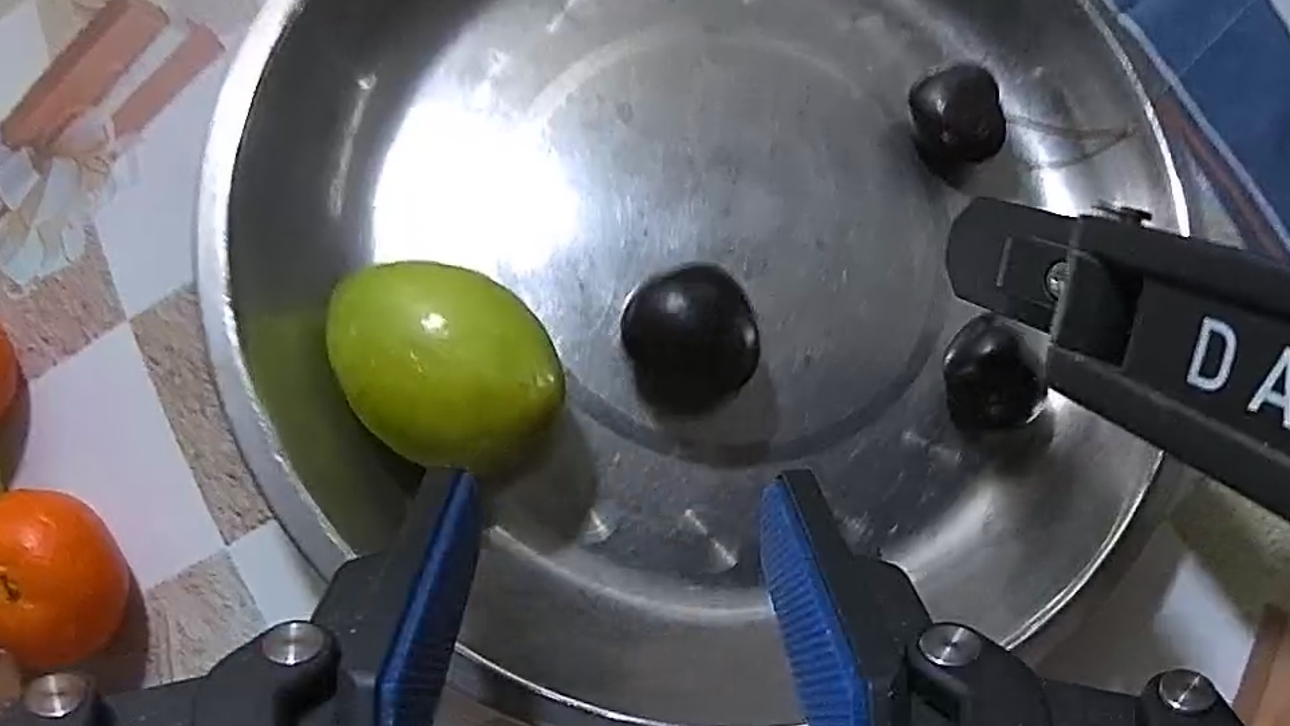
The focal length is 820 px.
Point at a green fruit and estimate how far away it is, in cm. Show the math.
Pixel: (445, 365)
Endpoints: (331, 365), (560, 365)
Span in pixels = 560 - 331 = 229 px
True span ≈ 4.5 cm
Distance = focal length × true span / span in pixels = 820 × 4.5 / 229 = 16.1 cm
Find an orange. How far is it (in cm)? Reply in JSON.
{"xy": [43, 569], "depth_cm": 13.1}
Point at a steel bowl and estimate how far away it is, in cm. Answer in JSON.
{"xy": [594, 50], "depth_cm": 21.0}
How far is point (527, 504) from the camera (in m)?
0.172
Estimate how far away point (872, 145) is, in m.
0.207
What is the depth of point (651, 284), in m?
0.176
